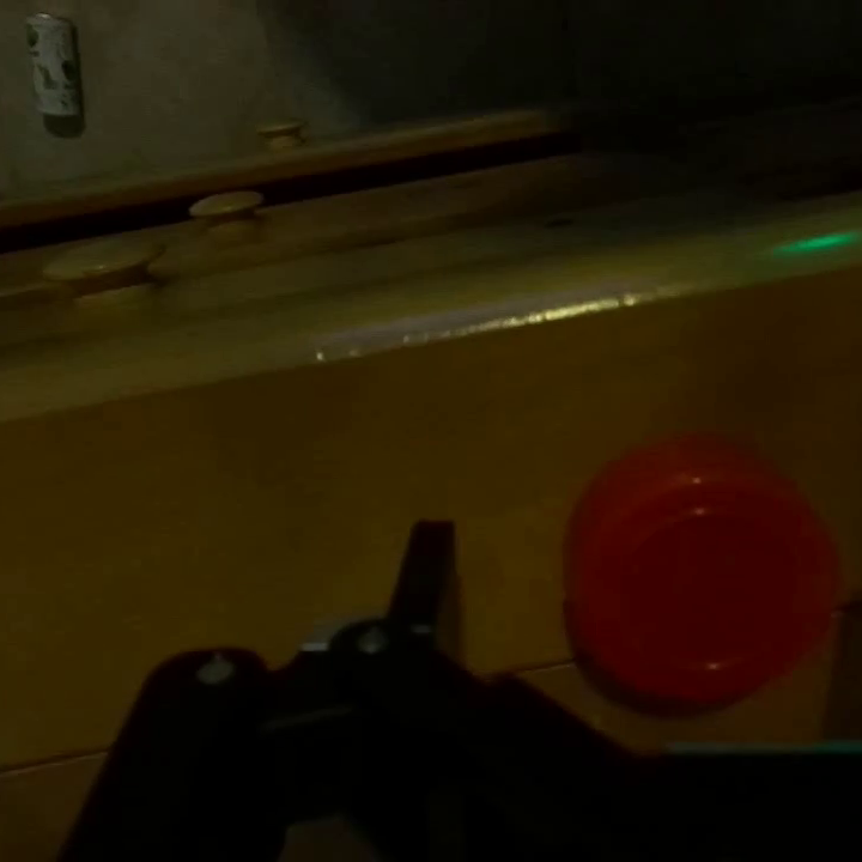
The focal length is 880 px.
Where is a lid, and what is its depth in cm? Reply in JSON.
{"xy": [702, 558], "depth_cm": 17.6}
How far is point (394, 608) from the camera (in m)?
0.13
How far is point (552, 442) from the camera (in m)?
0.18
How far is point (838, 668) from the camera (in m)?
0.21
